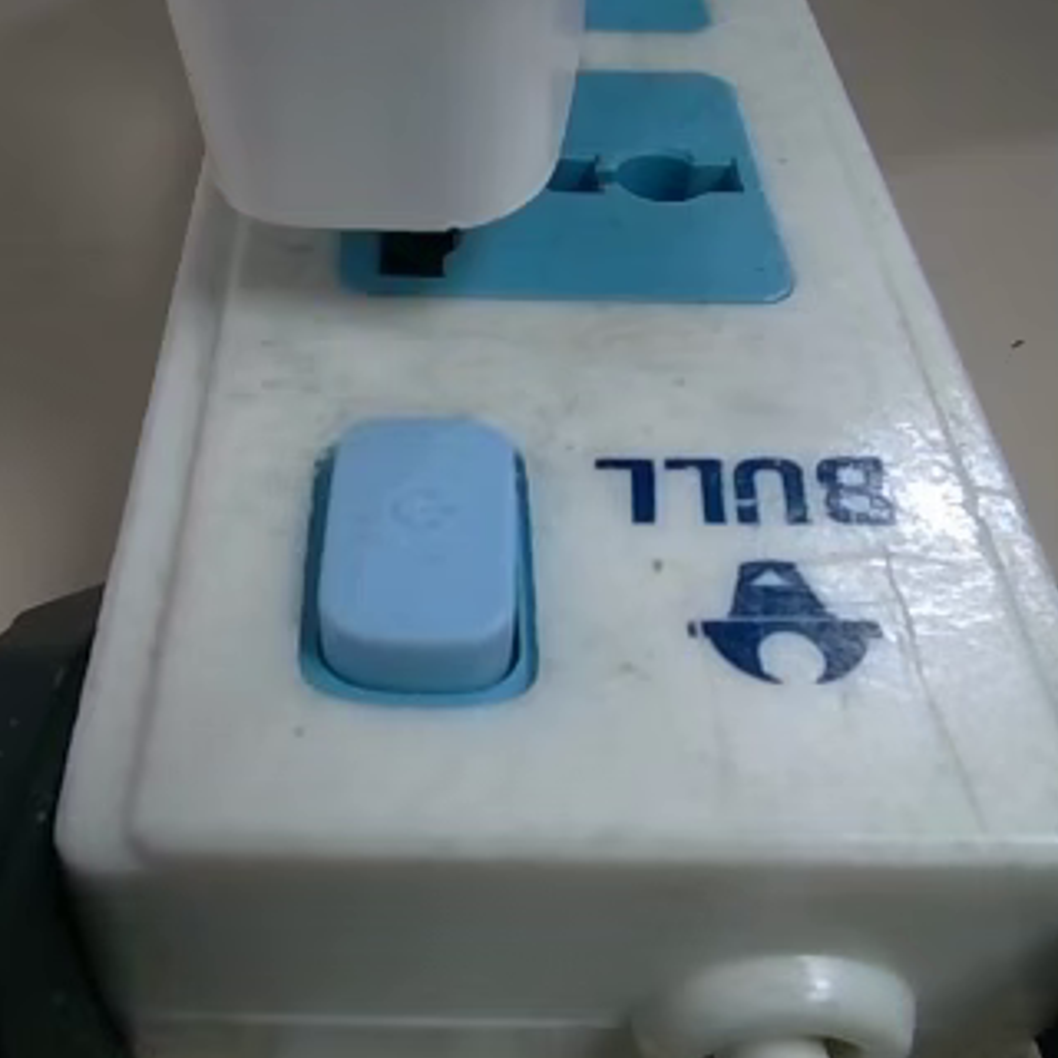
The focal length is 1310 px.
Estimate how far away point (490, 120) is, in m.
0.080
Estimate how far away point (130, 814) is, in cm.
6.7
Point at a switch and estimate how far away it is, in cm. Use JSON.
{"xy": [424, 497], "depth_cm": 7.8}
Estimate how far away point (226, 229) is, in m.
0.101
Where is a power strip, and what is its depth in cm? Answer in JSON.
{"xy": [805, 788], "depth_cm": 6.9}
